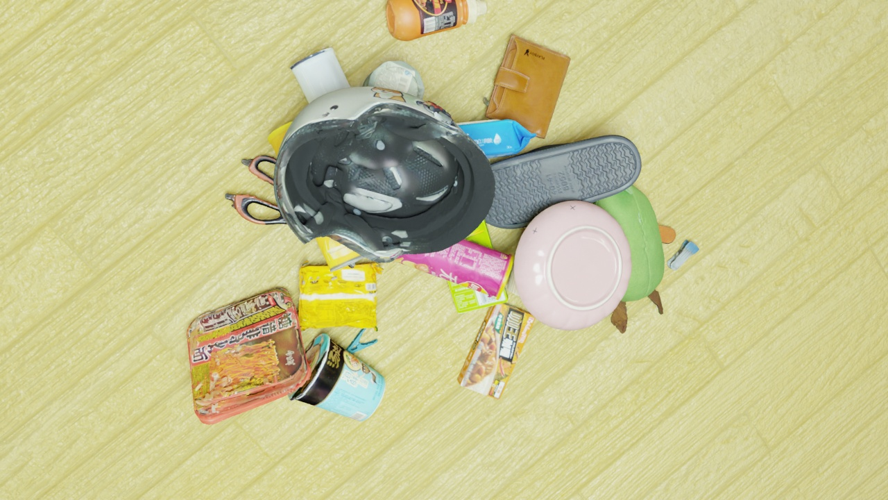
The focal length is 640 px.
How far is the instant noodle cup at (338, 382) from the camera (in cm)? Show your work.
Edges: (306, 357), (385, 385)
True size across the view ≈ 12.8 cm
Apparent size = √((385 − 306)² + (385 − 357)²) = 84 px
Distance from the camera = focal length × true size / apparent size = 640 × 12.8 / 84 = 97.5 cm
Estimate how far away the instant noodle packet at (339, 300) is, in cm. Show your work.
Edges: (299, 296), (376, 296)
True size across the view ≈ 11.9 cm
Apparent size = 376 − 299 = 77 px
Distance from the camera = focal length × true size / apparent size = 640 × 11.9 / 77 = 98.9 cm
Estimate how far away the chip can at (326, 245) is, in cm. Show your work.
Edges: (275, 129), (347, 265)
True size across the view ≈ 22.0 cm
Apparent size = √((347 − 275)² + (265 − 129)²) = 154 px
Distance from the camera = focal length × true size / apparent size = 640 × 22.0 / 154 = 91.4 cm
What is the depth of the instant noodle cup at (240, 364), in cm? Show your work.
Edges: (190, 374), (301, 337)
True size across the view ≈ 17.0 cm
Apparent size = √((301 − 190)² + (374 − 337)²) = 117 px
Distance from the camera = focal length × true size / apparent size = 640 × 17.0 / 117 = 93.0 cm
